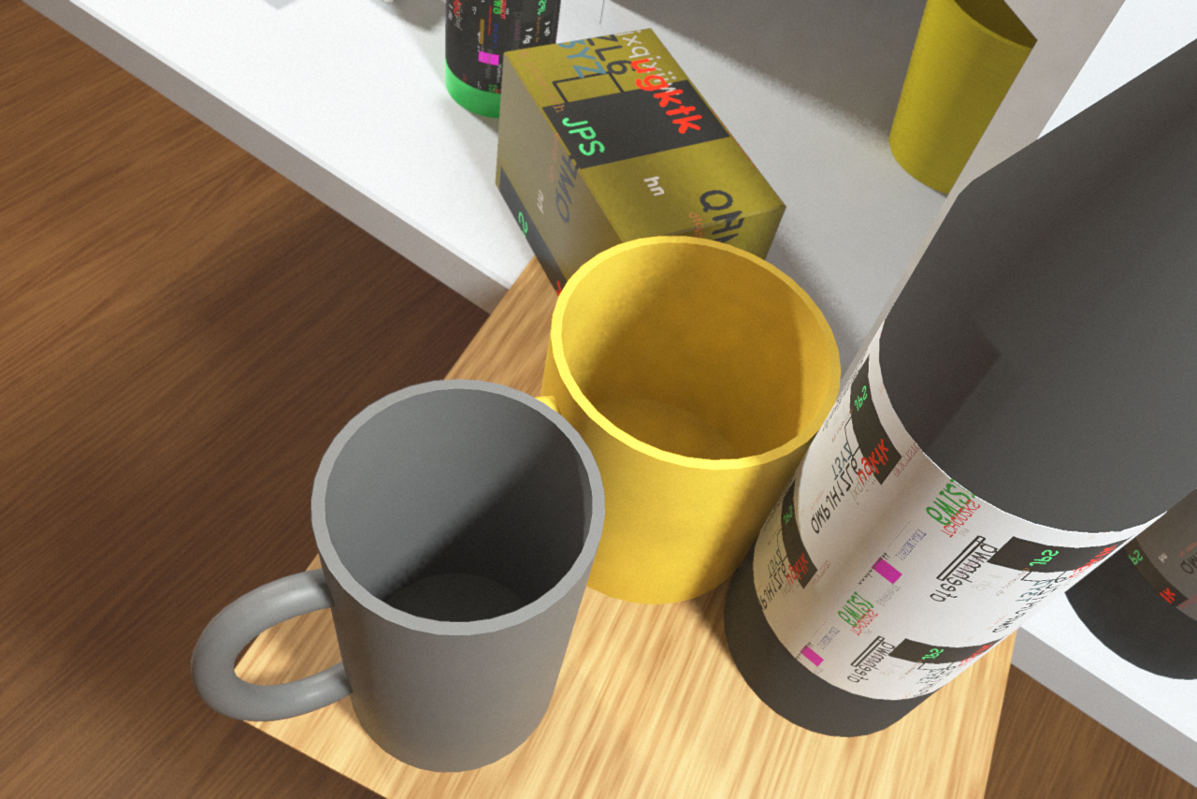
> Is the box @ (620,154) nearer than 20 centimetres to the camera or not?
no
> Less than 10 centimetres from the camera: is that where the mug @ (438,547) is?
no
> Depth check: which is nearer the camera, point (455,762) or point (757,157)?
point (455,762)
